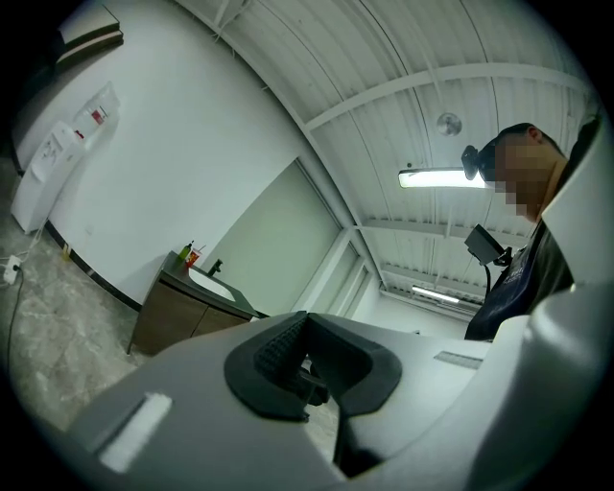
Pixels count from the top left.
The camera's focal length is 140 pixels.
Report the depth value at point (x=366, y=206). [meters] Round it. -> approximately 2.4 m
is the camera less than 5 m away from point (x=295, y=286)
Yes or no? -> yes
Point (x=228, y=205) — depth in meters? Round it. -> approximately 1.3 m
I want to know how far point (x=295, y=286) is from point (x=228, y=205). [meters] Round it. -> approximately 1.5 m
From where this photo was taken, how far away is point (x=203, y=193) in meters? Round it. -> approximately 1.1 m
